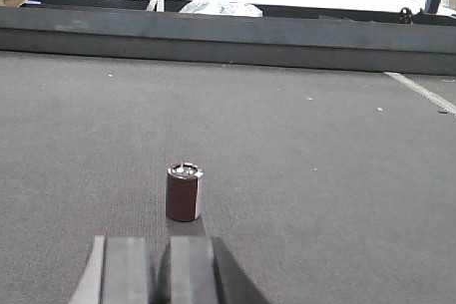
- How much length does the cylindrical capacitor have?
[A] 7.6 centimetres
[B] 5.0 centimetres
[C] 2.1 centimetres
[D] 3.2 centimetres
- [B] 5.0 centimetres
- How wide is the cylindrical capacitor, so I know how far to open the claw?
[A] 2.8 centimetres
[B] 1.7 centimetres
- [A] 2.8 centimetres
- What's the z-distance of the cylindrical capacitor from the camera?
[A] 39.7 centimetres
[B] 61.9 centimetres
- [A] 39.7 centimetres
